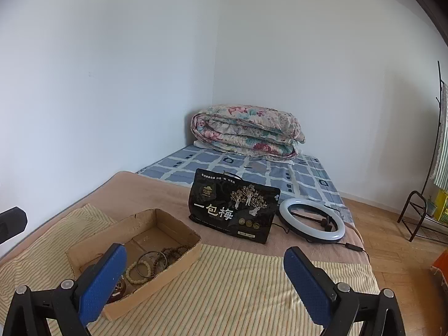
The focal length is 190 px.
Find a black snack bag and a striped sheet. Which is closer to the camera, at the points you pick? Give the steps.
Black snack bag: at (236, 207), depth: about 48.9 cm
Striped sheet: at (233, 314), depth: about 29.2 cm
Comparison: 29.2 < 48.9
Answer: striped sheet
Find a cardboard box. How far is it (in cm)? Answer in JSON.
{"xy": [151, 229], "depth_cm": 48.4}
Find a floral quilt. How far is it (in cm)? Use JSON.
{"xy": [257, 132], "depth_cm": 112.7}
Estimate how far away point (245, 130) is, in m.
1.152
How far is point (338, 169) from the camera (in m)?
1.406
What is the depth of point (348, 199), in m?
1.457
